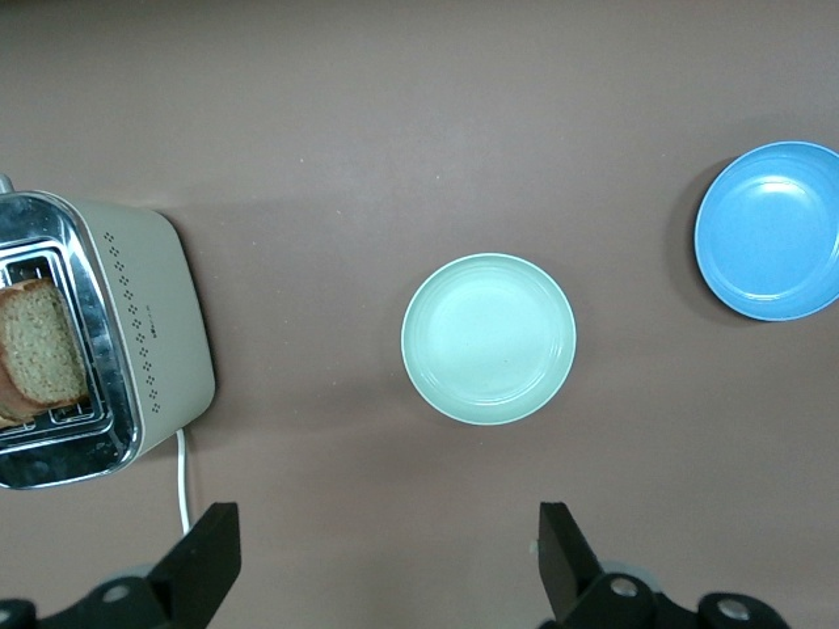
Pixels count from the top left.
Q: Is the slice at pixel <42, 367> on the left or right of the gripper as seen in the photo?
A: left
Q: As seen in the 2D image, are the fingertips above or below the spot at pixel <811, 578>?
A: above
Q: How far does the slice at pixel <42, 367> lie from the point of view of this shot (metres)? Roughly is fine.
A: 0.41 m
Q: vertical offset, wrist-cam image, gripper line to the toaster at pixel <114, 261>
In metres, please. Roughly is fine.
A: 0.09 m up
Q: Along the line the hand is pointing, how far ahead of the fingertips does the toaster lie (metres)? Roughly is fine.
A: 0.29 m
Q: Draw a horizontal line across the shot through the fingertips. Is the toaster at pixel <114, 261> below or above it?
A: above
